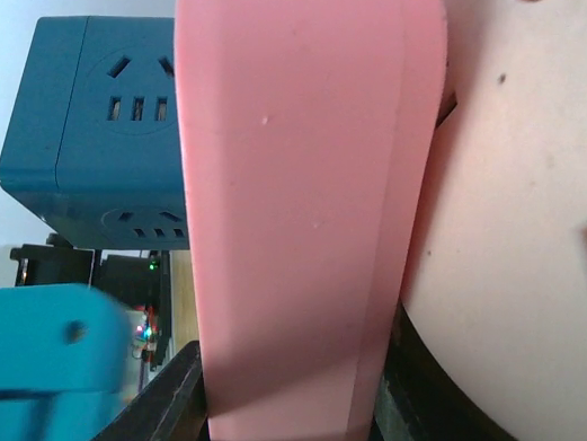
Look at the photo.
<question>Which way is the salmon-pink triangular socket near (x=311, y=56) from the fingertips, left or right, and how far?</question>
<answer>Right 0.1 inches</answer>
<question>How far away does the salmon-pink triangular socket near (x=311, y=56) sit from the point where this was shot?
[1] 1.0 inches [2] 1.9 inches</question>
<answer>[2]</answer>
